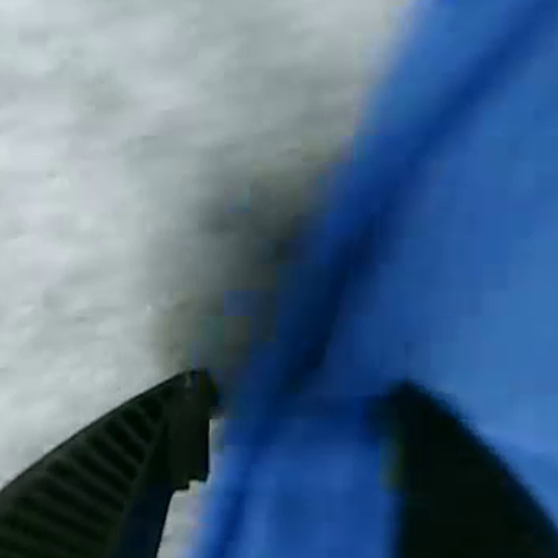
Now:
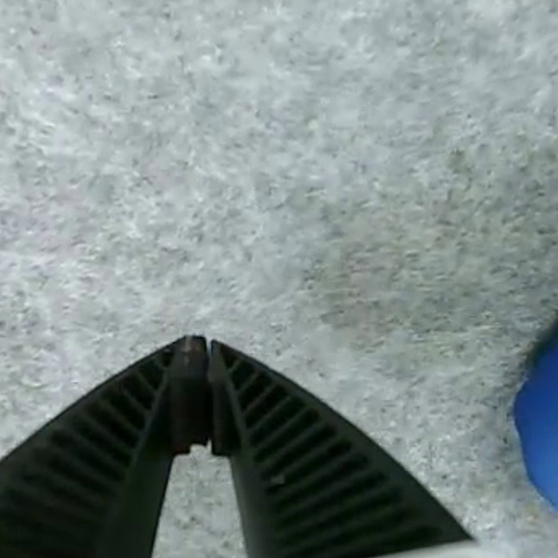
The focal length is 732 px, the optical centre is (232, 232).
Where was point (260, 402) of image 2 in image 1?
on the gripper
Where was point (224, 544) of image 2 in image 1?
out of view
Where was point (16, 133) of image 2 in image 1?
out of view
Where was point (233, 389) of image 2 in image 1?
on the gripper
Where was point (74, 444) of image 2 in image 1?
on the gripper
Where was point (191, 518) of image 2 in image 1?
out of view
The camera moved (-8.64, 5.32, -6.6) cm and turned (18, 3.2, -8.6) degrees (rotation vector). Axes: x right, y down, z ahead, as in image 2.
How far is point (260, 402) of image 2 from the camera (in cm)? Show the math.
Same point in image 1: it moves with the camera, so can't triangulate
Depth by eye ≈ 11.1 cm
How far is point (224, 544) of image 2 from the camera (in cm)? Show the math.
Same point in image 1: out of view, so can't triangulate
Depth by eye ≈ 18.1 cm
